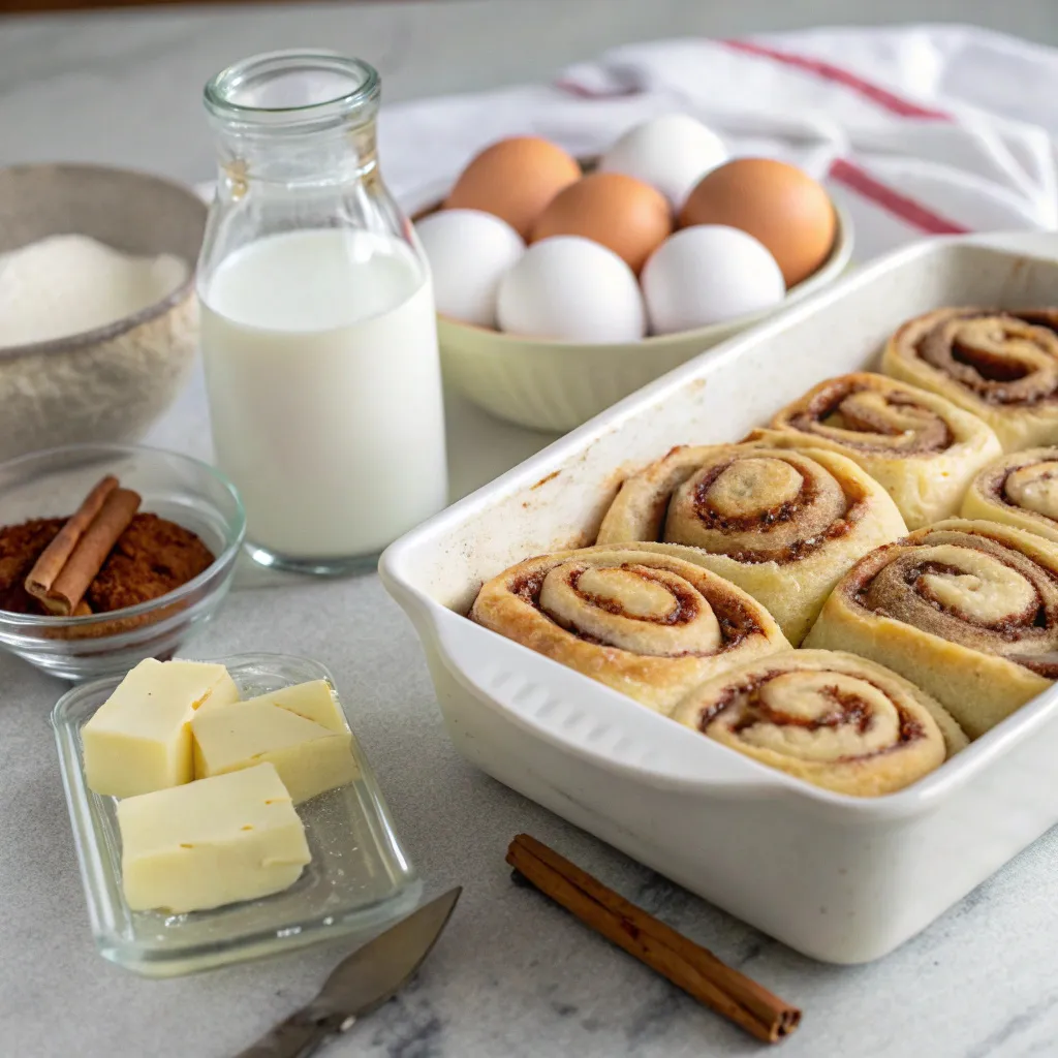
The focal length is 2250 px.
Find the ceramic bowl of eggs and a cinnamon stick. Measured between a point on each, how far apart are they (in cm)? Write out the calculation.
Ceramic bowl of eggs: pixel (616, 263), depth ≈ 78.4 cm
Cinnamon stick: pixel (653, 941), depth ≈ 59.2 cm
Difference across the image ≈ 20.1 cm
Depth difference = 78.4 − 59.2 = 19.2 cm
Straight-line distance = √(difference across the image² + depth difference²) = √(20.1² + 19.2²) = 27.8 cm
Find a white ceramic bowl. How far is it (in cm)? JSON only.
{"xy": [589, 368], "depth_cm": 77.0}
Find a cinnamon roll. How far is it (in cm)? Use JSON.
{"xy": [628, 620], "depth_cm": 62.9}
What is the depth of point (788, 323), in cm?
75.3
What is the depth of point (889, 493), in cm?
70.9
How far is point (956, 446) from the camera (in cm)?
72.0
